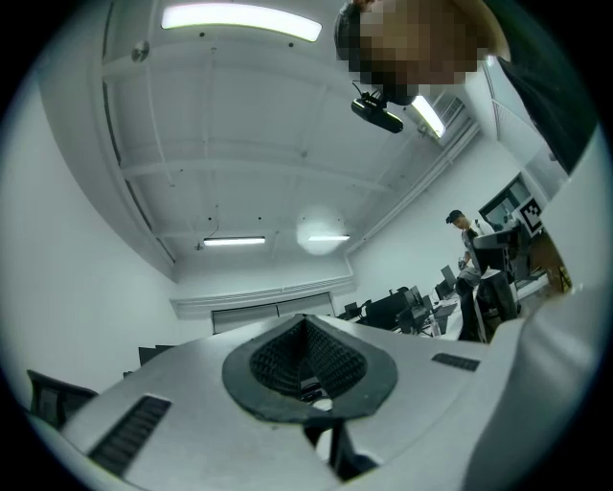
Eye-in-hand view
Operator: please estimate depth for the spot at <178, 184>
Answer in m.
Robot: approximately 1.84 meters
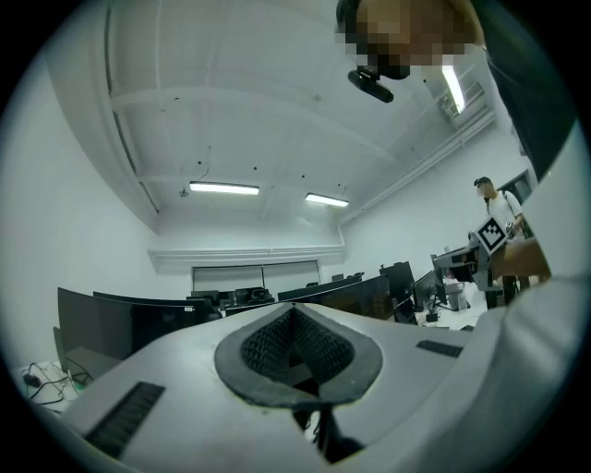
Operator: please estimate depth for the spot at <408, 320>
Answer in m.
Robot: approximately 0.65 meters
